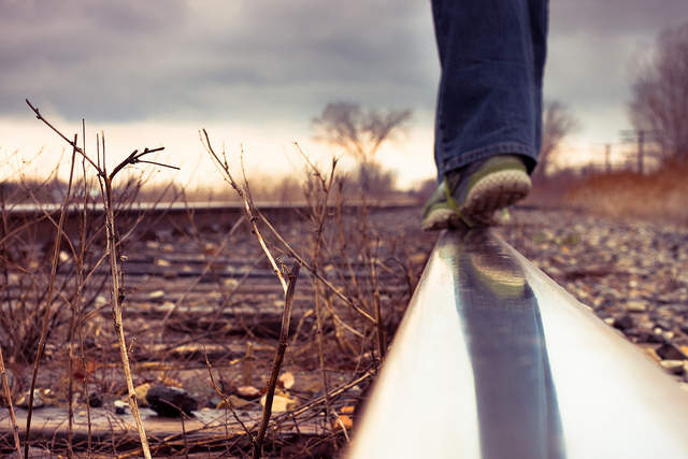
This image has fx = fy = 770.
Test: the sneaker @ x=476, y=194 width greater than 20 centimetres? no
I'd like the distance from the camera to the dark stone @ x=170, y=401. The depth of the dark stone @ x=170, y=401 is 87.5 centimetres.
Tell me the distance from the viewpoint to the shoe sole @ x=493, y=196. The range from the camera to the shoe sole @ x=493, y=196 is 107.8 centimetres.
